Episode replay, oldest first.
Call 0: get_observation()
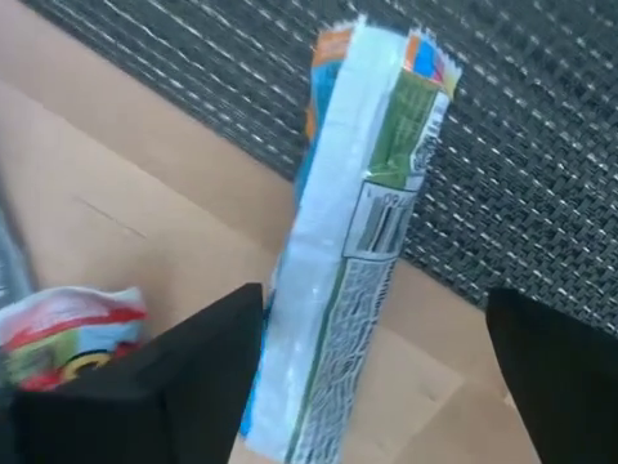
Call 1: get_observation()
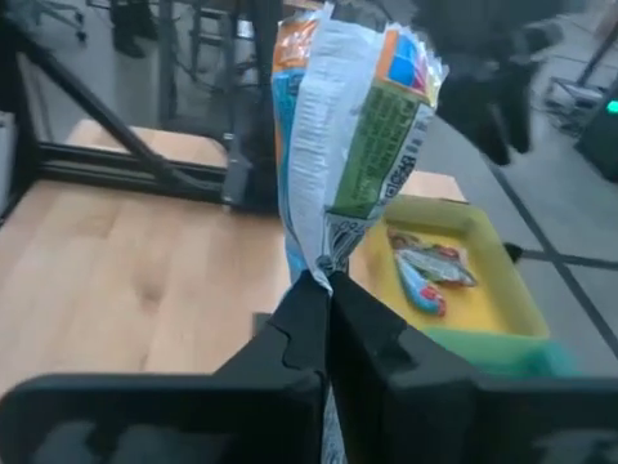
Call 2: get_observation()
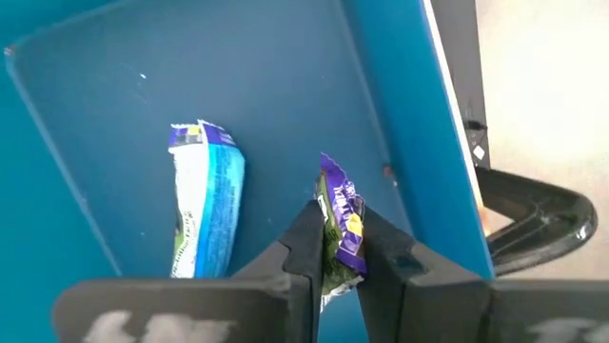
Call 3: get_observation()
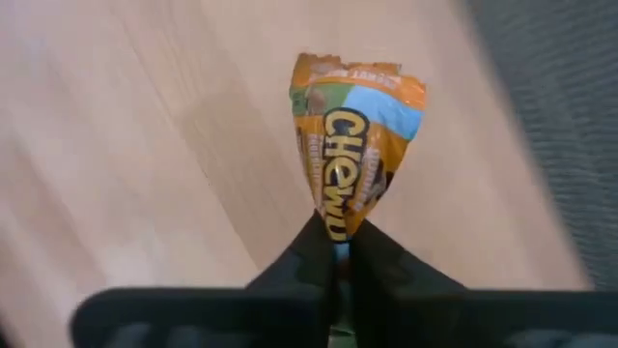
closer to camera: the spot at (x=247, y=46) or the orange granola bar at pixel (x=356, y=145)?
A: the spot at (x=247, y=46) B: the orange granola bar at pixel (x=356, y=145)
B
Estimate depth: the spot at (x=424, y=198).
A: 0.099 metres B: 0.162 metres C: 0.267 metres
B
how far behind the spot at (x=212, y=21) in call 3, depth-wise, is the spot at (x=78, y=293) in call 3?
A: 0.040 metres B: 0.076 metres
A
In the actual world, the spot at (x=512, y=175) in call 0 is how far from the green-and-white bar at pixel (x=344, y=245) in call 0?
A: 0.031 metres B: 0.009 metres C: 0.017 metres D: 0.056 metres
D
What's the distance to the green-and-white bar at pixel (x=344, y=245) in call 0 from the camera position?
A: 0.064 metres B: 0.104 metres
B
